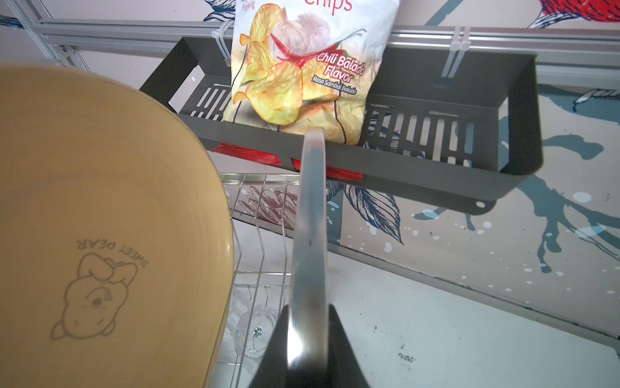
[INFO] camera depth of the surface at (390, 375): 371 mm
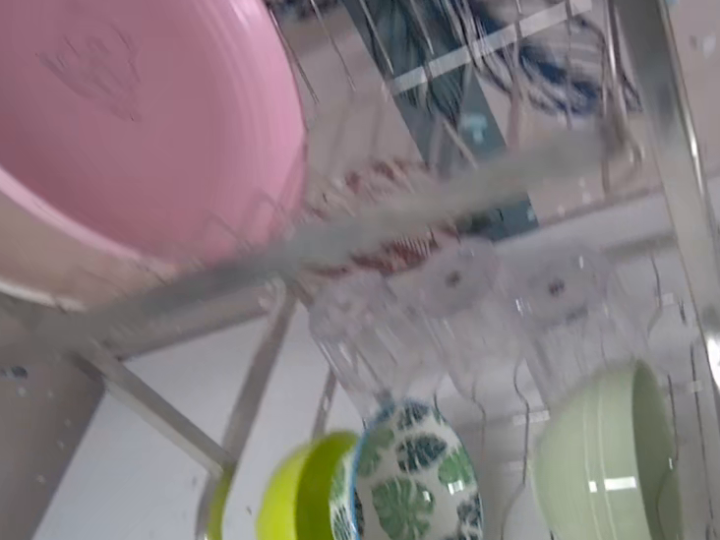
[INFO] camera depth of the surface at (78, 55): 309 mm
